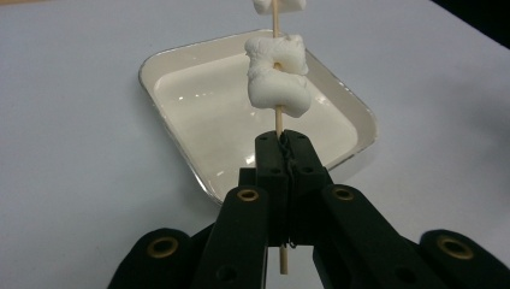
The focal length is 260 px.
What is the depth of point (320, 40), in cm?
29.5
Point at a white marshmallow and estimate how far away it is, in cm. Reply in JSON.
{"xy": [277, 87], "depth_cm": 8.8}
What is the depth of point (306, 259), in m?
0.157
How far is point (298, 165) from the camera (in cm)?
8.0
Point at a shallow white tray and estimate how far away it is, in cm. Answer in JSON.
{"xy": [194, 80], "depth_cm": 22.2}
